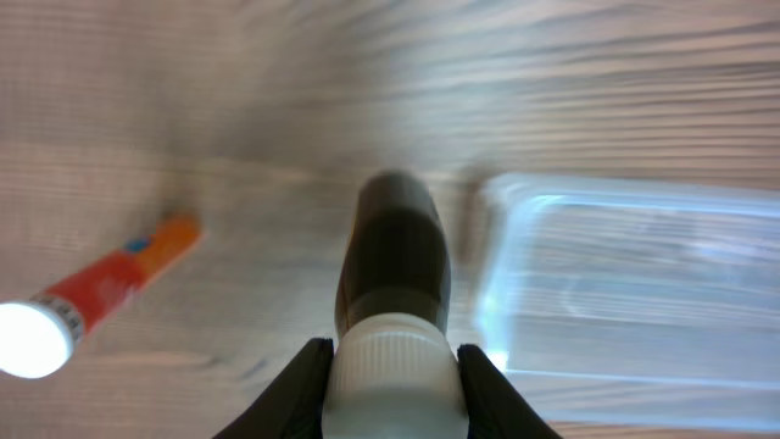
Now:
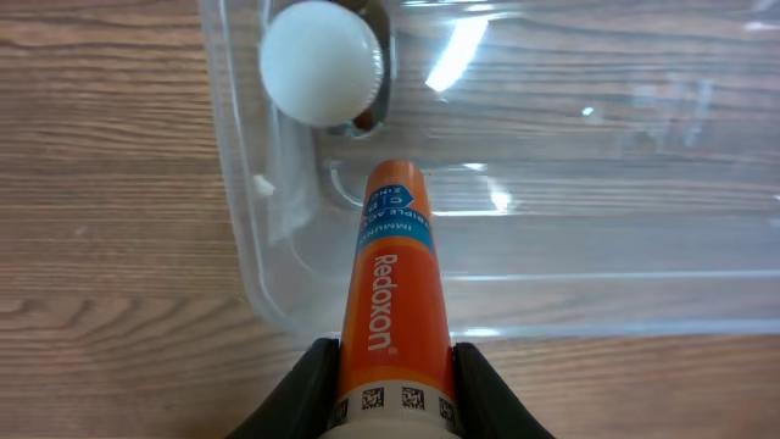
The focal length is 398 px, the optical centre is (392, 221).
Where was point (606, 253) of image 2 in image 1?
[652, 345]
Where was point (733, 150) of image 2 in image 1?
[745, 282]
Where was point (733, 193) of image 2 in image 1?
[743, 310]
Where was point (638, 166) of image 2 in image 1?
[680, 288]
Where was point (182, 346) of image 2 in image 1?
hidden
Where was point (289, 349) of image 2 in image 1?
hidden
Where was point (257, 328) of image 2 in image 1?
hidden
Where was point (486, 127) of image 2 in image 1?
[581, 256]
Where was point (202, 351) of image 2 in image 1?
hidden
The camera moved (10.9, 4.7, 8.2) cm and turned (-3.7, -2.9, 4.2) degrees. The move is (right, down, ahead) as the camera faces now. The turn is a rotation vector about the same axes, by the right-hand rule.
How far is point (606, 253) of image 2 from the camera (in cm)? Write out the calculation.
Same point in image 1: (652, 345)
Lens distortion: small
With the camera's turn undone = (652, 345) rotated by (3.7, 2.9, -4.2) degrees = (685, 301)
Shift in x = 685 − 606 = 79 px
Pixels from centre = 685 − 392 = 293 px
Depth = (focal length × move right − pixels from centre × move ahead) / shift = (398 × 10.9 − 293 × 8.2) / 79 = (4338.2 − 2402.6) / 79 = 1935.6 / 79 = 24.5 cm
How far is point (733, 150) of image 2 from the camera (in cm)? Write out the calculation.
Same point in image 1: (745, 282)
Lens distortion: small
With the camera's turn undone = (745, 282) rotated by (3.7, 2.9, -4.2) degrees = (783, 230)
Shift in y = 230 − 150 = 80 px
Pixels from centre = 230 − 221 = 9 px
Depth = (focal length × move down − pixels from centre × move ahead) / shift = (398 × 4.7 − 9 × 8.2) / 80 = (1870.6 − 73.8) / 80 = 1796.8 / 80 = 22.5 cm
